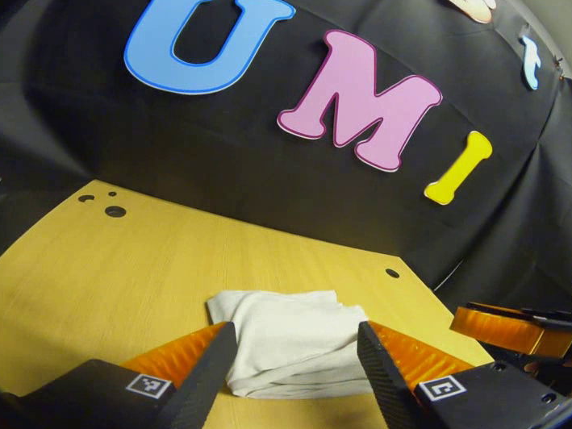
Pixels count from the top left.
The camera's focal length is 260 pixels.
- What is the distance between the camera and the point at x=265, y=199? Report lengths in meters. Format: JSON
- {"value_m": 0.66}
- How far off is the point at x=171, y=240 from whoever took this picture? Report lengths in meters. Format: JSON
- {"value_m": 0.53}
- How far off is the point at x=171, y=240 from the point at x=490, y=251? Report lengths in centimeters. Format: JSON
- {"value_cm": 107}
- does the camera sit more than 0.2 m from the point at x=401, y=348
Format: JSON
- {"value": false}
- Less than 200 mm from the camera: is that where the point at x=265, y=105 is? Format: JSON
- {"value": false}
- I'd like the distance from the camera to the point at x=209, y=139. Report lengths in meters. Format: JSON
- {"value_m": 0.54}
